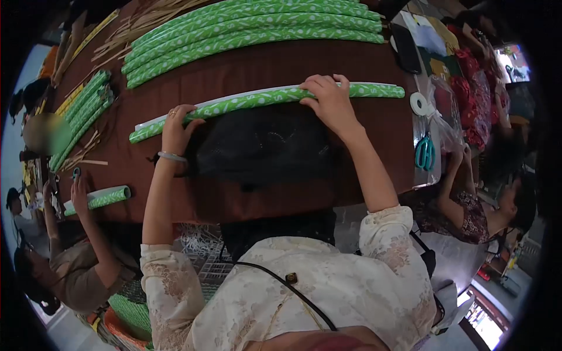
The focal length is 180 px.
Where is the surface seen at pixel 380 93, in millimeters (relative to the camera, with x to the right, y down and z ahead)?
(239, -196, 325)

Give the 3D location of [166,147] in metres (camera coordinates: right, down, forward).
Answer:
(-0.221, -0.062, 0.311)

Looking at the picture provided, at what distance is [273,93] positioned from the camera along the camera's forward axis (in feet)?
1.09

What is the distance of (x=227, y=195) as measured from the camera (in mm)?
375

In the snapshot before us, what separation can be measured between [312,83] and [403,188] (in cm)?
35.8

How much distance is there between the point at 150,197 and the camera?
294 millimetres

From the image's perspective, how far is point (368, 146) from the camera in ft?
0.97

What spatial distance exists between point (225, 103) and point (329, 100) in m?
0.20

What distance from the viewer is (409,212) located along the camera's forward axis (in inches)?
11.48

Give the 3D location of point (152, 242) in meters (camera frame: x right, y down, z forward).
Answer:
(-0.237, 0.122, 0.269)

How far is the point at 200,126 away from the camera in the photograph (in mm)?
349

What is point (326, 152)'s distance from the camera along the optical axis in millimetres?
354

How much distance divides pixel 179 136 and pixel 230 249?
1.200 feet

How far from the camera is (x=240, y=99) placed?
1.094ft

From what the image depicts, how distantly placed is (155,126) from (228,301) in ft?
1.29

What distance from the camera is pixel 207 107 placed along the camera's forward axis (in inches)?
13.18
